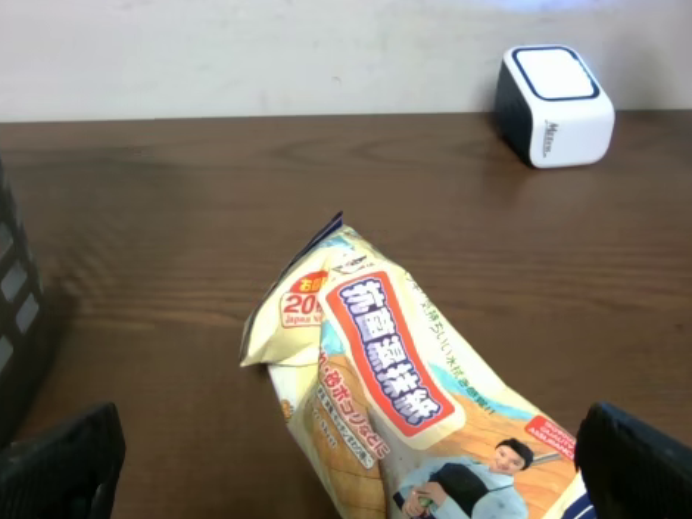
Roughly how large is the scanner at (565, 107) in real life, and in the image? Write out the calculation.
Physical span ≈ 12.2 cm
Edge pixels: (493, 107), (613, 107)
Span in the image = 613 − 493 = 120 px
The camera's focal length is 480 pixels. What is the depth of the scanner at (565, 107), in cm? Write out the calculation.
Depth = focal length × physical span ÷ span in the image = 480 × 12.2 ÷ 120 = 48.8 cm
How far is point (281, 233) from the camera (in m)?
0.39
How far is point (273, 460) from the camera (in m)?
0.24
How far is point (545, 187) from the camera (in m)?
0.45
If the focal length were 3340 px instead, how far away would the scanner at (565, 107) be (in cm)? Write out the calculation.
Depth = focal length × physical span ÷ span in the image = 3340 × 12.2 ÷ 120 = 339.6 cm
